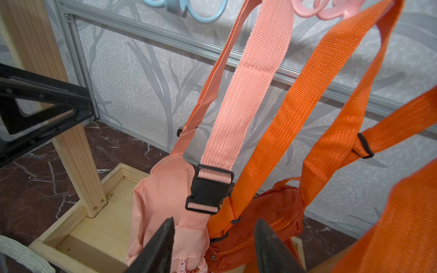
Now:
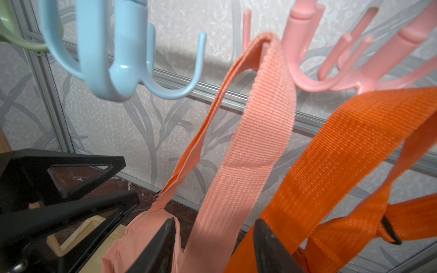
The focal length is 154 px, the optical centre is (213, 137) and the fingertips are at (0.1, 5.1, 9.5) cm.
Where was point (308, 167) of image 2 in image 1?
[301, 83]
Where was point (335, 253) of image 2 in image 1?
[322, 171]
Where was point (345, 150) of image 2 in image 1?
[327, 60]
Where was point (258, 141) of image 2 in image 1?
[264, 46]
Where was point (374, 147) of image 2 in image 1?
[345, 50]
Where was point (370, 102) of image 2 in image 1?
[348, 20]
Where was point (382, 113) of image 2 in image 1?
[353, 24]
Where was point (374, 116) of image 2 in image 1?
[347, 28]
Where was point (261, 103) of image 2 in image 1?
[267, 14]
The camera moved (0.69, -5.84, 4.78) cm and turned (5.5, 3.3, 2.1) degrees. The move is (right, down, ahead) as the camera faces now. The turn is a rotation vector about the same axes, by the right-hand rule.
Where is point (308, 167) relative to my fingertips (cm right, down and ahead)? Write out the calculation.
In image 1: (301, 83)
Lens distortion: small, but non-square pixels can throw off triangulation
Estimated depth ≈ 11.4 cm
Right of the camera = (x - centre x) · depth / focal length = (308 - 213) · 11.4 / 154 = 7.0 cm
Down from the camera = (y - centre y) · depth / focal length = (167 - 137) · 11.4 / 154 = 2.2 cm
From the fingertips = (right, down, depth) - fingertips = (7.0, 2.2, 11.4) - (0.1, 5.1, 9.5) = (6.9, -2.9, 1.9) cm
Between the fingers? no
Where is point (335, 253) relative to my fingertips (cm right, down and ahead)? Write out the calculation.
In image 1: (322, 171)
Lens distortion: small, but non-square pixels can throw off triangulation
Estimated depth ≈ 16.7 cm
Right of the camera ≈ 13.3 cm
Down from the camera ≈ 11.8 cm
From the fingertips = (right, down, depth) - fingertips = (13.3, 11.8, 16.7) - (0.1, 5.1, 9.5) = (13.2, 6.7, 7.2) cm
Between the fingers? no
